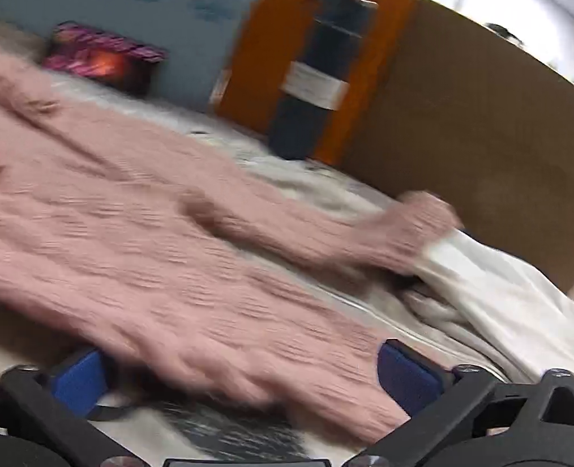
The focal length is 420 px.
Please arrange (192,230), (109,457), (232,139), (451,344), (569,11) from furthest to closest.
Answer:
(569,11)
(232,139)
(451,344)
(192,230)
(109,457)

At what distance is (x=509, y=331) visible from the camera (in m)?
0.278

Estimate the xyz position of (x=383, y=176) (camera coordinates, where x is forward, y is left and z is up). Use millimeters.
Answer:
(580, -135, 79)

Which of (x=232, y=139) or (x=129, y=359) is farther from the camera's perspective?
(x=232, y=139)

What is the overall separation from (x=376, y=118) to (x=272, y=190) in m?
0.294

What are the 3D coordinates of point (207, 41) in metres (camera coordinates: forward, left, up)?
(0.508, 0.100, 0.252)

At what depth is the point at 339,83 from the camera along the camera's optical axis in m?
0.484

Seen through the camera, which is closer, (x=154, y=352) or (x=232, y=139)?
(x=154, y=352)

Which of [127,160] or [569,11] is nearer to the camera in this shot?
[127,160]

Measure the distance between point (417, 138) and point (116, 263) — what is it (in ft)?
1.552

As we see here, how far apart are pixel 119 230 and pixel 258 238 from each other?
90 mm

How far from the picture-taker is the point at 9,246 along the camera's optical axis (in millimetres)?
159

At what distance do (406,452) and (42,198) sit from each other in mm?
213

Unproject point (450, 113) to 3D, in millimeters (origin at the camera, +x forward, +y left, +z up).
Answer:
(528, -223, 161)

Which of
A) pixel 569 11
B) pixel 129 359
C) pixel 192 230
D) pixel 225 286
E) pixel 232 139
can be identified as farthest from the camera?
pixel 569 11

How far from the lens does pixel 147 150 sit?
296mm

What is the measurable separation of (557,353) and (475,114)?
1.158ft

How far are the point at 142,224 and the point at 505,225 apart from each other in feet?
1.671

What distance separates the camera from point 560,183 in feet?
1.655

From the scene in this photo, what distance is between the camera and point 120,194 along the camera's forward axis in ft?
0.742

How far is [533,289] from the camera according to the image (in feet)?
1.211

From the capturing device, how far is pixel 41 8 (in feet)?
1.482

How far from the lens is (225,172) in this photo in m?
0.319
